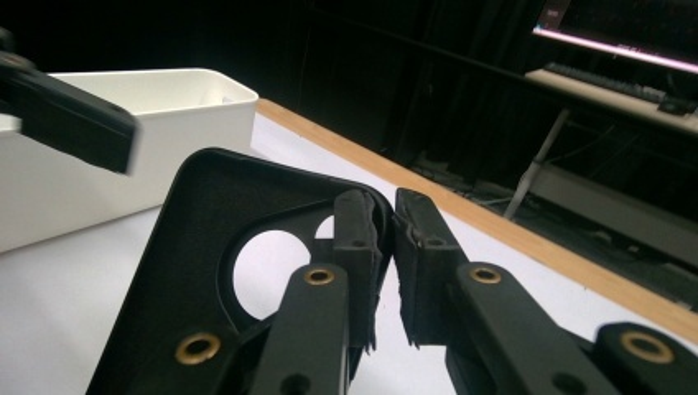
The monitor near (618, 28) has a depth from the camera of 1.255 m.
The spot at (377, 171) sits 0.512 m from the camera.
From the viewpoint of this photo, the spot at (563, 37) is 1.349 m away.
